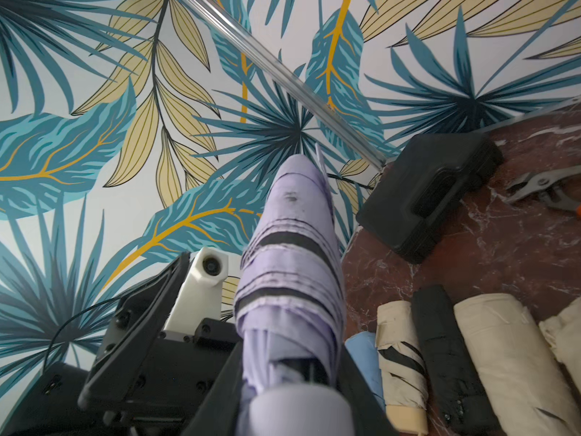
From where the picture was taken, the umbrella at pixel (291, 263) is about 0.077 meters away.
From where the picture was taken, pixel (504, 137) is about 0.437 meters away.
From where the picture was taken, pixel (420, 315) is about 0.349 meters away.
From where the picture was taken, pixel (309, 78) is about 0.658 meters away.
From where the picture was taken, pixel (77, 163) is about 0.514 meters away.
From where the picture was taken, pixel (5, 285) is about 0.474 meters away.
